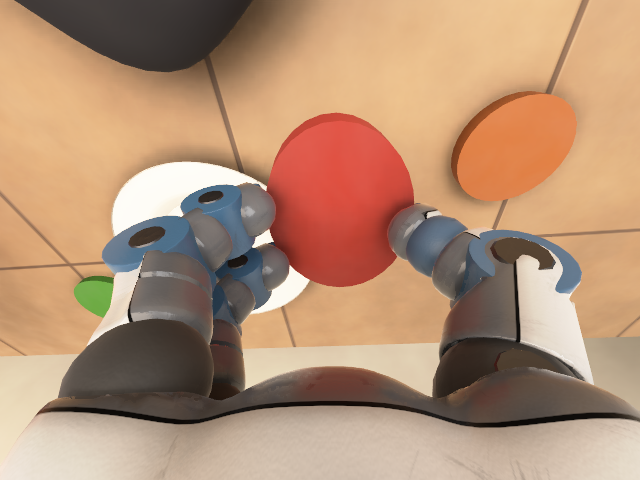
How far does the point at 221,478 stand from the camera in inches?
1.07

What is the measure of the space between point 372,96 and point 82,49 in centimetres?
22.0

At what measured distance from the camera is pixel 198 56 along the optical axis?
0.490 feet

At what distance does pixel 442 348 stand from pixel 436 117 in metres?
0.21

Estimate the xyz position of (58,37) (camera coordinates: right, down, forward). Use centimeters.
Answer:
(-19.0, -14.7, 18.4)

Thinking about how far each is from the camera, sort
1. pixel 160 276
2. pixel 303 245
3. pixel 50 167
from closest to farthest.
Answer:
pixel 160 276 < pixel 303 245 < pixel 50 167

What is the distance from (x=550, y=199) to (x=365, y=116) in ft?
0.69

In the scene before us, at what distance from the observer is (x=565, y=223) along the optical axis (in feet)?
0.90

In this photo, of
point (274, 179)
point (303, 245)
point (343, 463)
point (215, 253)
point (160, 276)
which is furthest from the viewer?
point (303, 245)

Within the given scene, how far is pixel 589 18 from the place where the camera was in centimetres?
17.2

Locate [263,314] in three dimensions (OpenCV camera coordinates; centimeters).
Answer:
(-8.6, 11.4, 38.7)

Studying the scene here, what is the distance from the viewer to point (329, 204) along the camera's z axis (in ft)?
0.36

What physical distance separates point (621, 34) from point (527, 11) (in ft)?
0.23

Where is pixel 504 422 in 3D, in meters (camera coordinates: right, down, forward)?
(0.026, 0.025, 0.035)

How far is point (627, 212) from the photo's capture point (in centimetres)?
26.3

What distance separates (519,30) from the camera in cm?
17.6

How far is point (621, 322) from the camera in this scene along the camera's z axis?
14.96 inches

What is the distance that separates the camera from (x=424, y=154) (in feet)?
0.76

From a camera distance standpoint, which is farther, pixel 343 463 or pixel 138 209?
pixel 138 209

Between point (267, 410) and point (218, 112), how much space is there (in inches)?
9.25

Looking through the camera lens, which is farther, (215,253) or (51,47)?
(51,47)

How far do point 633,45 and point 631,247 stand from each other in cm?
22.9

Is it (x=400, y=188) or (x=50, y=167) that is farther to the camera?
(x=50, y=167)
